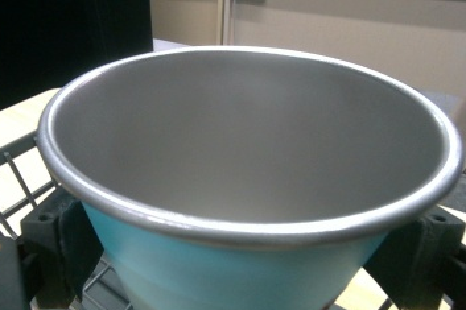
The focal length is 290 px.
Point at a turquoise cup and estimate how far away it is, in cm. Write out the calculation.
Pixel: (234, 263)
Edge pixels: (60, 181), (456, 181)
Size in the image = 456 − 60 = 396 px
Real size ≈ 6.8 cm
Distance = focal length × real size ÷ size in the image = 290 × 6.8 ÷ 396 = 5.0 cm
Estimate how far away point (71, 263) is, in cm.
7.1
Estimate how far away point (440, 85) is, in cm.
118.7
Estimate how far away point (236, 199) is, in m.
0.15
